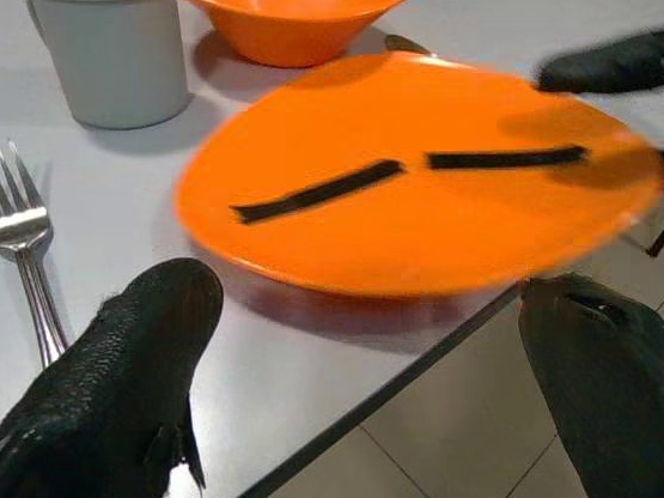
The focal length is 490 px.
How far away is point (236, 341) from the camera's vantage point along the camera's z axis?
0.202 metres

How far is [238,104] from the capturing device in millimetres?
347

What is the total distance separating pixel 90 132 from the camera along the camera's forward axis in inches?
12.27

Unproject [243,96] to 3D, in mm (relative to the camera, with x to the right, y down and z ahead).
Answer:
(-65, -112, 355)

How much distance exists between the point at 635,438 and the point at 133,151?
298 millimetres

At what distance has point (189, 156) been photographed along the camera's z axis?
0.981ft

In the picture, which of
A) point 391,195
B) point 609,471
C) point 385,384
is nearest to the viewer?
point 609,471

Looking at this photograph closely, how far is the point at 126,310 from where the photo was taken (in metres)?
0.073

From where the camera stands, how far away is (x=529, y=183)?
0.252m

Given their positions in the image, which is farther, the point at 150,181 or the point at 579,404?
the point at 150,181

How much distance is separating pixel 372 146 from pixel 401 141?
0.73 inches

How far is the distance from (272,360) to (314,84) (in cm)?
21.1

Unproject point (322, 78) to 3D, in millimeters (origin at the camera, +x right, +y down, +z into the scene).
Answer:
(-7, -120, 341)

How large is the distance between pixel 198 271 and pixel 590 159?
0.232 m

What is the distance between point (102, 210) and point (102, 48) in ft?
0.307

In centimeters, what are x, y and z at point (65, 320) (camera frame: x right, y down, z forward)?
(-11.6, 3.1, 20.9)

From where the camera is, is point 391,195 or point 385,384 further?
point 391,195

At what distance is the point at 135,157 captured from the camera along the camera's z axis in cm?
29.6

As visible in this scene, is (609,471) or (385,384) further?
(385,384)

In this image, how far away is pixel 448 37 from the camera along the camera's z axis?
0.439 meters

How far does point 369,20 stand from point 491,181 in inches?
6.56

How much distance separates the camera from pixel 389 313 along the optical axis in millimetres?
215

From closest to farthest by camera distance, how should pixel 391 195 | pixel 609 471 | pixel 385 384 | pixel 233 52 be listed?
pixel 609 471, pixel 385 384, pixel 391 195, pixel 233 52
